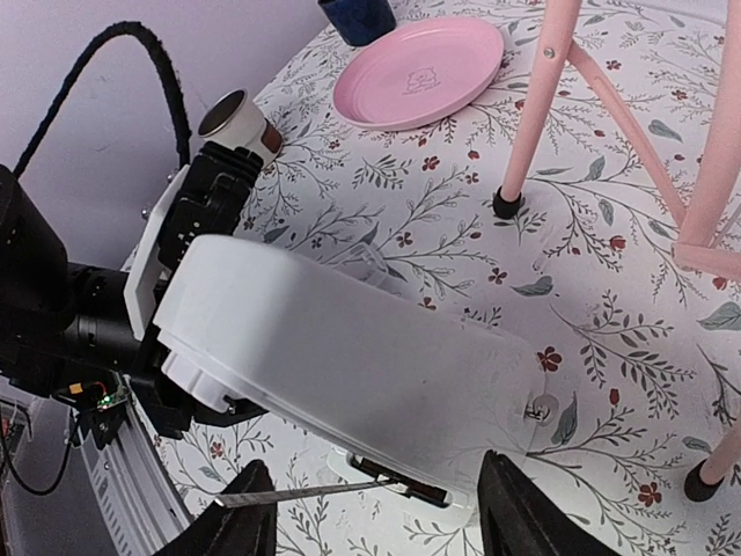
Q1. Where does the leg located at [549, 41] sit, left or right, with respect to the gripper?
A1. Easy: right.

Q2. Find the gripper-frame vertical offset from the pointing axis to the leg located at [549, 41].
A2. Should be 11.7 centimetres up.

Q3. Going 20 centimetres along the direction the fingers point: short of the leg located at [549, 41] still?
A3. No.

